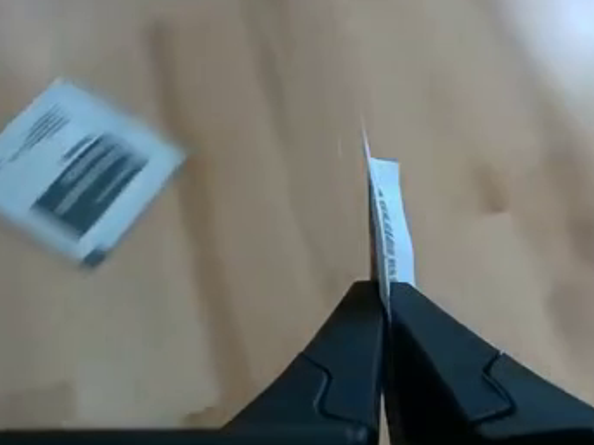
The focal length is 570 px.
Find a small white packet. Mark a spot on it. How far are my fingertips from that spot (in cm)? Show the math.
Where the fingertips would meet: pixel (395, 315), depth ≈ 10.9 cm
Small white packet: pixel (75, 167), depth ≈ 20.1 cm
Forward = object depth - fingertip depth = 20.1 - 10.9 = 9.2 cm
Right of the fingertips ≈ -10.5 cm
Down from the fingertips ≈ -3.7 cm
Total distance = √(forward² + right² + down²) = √(9.2² + (-10.5)² + (-3.7)²) = 14.4 cm
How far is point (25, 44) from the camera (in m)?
0.214
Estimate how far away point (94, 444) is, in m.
0.035
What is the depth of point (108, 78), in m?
0.217
